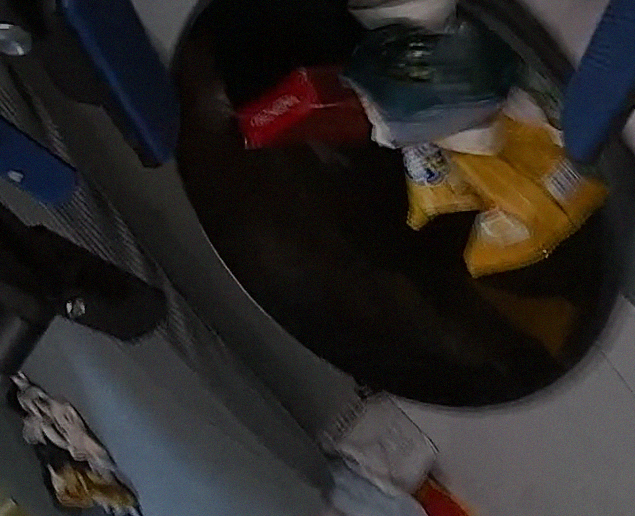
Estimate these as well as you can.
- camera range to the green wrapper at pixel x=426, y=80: 0.24 m
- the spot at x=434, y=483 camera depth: 1.10 m
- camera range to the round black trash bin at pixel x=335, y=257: 0.33 m
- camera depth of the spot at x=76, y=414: 0.89 m
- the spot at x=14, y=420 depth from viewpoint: 1.12 m
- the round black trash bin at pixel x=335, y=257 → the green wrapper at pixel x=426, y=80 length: 0.13 m
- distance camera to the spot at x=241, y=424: 0.62 m
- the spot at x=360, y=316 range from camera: 0.32 m
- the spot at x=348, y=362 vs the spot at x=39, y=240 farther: the spot at x=348, y=362
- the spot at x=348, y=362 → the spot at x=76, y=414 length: 0.75 m
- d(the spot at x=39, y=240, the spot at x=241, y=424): 0.53 m
